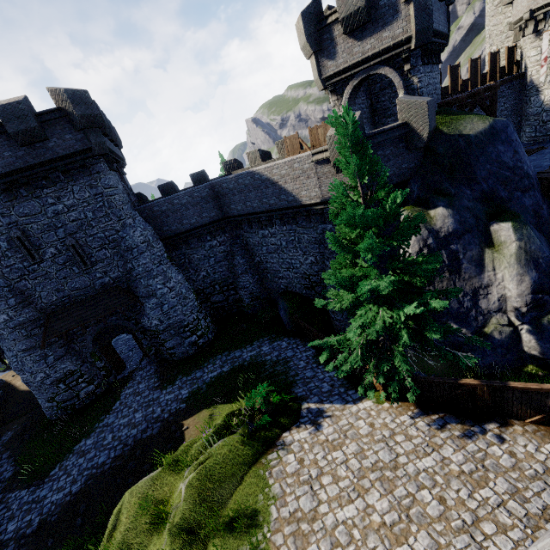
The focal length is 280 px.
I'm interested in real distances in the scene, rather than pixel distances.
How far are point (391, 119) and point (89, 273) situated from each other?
880 inches

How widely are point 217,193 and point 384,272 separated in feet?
40.8

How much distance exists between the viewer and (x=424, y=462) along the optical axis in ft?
27.0

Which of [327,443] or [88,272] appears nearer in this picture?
[327,443]

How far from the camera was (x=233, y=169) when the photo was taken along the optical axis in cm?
2311

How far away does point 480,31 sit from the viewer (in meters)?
75.2

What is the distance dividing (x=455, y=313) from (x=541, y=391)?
4.71 meters

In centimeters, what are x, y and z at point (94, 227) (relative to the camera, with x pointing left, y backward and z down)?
(1116, -1697, -294)

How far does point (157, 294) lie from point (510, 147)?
2156 centimetres

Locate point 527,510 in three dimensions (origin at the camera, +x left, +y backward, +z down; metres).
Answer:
(-6.28, -6.84, 5.85)

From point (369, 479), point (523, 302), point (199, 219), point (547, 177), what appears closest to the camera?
point (369, 479)

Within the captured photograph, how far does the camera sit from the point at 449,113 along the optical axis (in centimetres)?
1412

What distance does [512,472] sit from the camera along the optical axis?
25.3 feet

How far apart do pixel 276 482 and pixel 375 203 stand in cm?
1284

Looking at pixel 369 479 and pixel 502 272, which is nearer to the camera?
pixel 369 479

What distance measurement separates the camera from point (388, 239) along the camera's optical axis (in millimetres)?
9789

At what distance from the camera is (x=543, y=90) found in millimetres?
19672

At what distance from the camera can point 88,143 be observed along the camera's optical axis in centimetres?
1534

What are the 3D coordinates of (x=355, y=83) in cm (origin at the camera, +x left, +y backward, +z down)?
(-443, -1515, -1053)

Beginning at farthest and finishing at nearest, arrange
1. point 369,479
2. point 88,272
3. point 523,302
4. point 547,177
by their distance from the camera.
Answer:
point 88,272, point 547,177, point 523,302, point 369,479

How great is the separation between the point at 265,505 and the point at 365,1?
20317 millimetres

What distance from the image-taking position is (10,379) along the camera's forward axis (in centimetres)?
2641

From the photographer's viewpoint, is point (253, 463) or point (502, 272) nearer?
point (253, 463)
